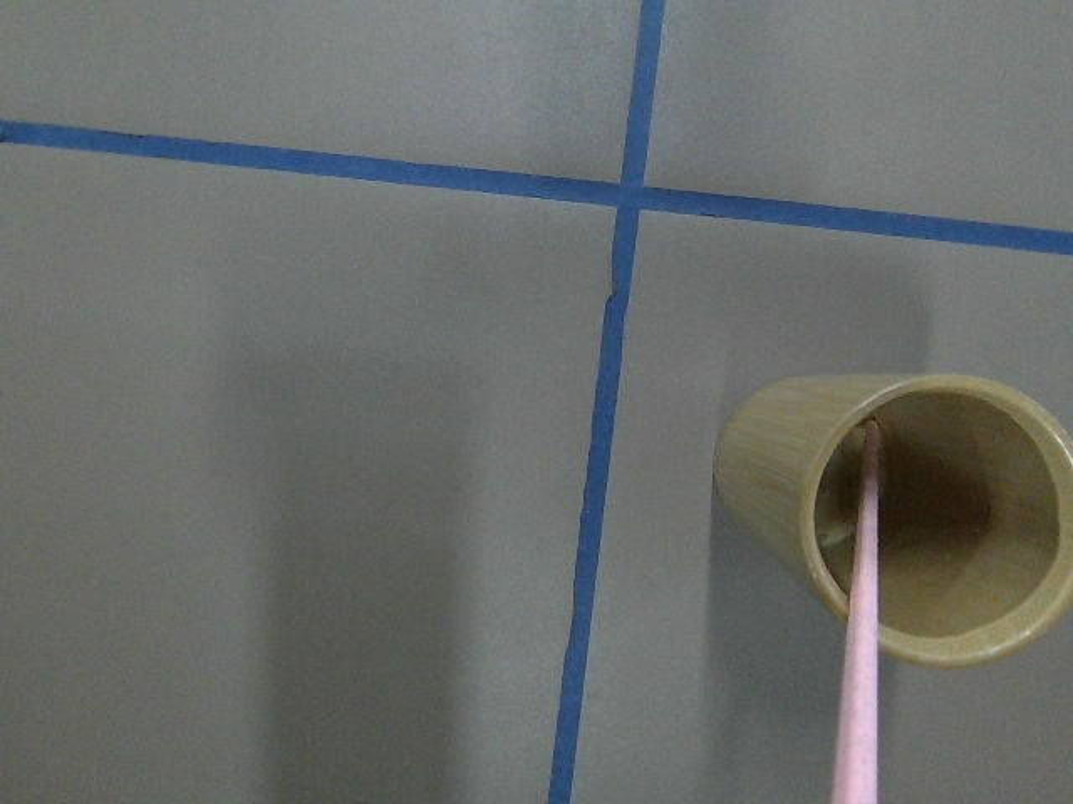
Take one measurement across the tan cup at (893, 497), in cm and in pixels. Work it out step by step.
Actual span: about 7.8 cm
Opposite edges: (893, 376), (893, 654)
Span in the image = 654 - 376 = 278 px
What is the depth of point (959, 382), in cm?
21.6
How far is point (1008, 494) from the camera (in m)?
0.246
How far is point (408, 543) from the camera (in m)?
0.349
